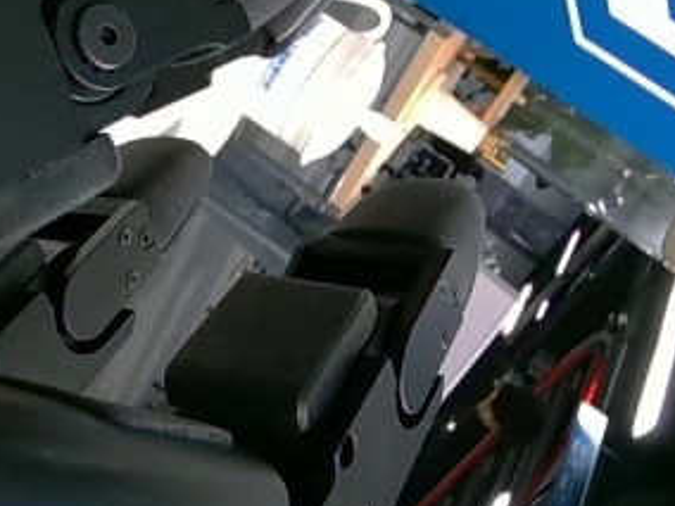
Operator: Is it more than 0.71 m from the camera to point [443, 105]? (Y/N)
Robot: Y
Operator: Depth to point [476, 485], please. Tell me briefly.
Robot: Close to 4.7 m.
Operator: Checking: how far is point [673, 41] from my camera right now? Tell me briefly.
Robot: The camera is 1.1 m from point [673, 41].
Operator: Depth to point [457, 469], please. Tell me briefly.
Robot: Maybe 4.8 m.
Operator: Measure how much further back point [588, 386] is relative to point [326, 62]. Tell me briefly.
Robot: by 3.9 m
Operator: Give me the range from the camera to point [474, 13]. Tell me briefly.
Robot: Estimated at 1.2 m.
Operator: Any idea how far point [588, 386] is from point [443, 105]? Tell me briefly.
Robot: Around 3.3 m.
